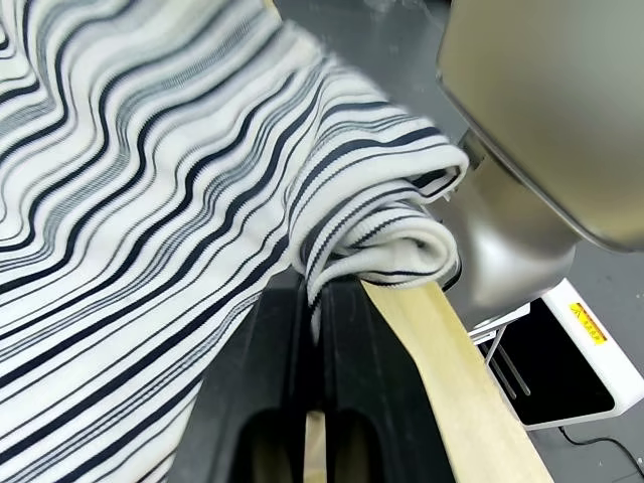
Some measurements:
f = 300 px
depth of point (133, 220)	144 millimetres
point (332, 252) depth from viewpoint	78 millimetres
shallower of point (359, 336) and point (46, 227)	point (359, 336)
point (148, 238) or point (387, 272) in front	point (387, 272)
point (372, 257) distance from lens	76 millimetres
point (46, 227)–point (359, 336) distance	163 millimetres
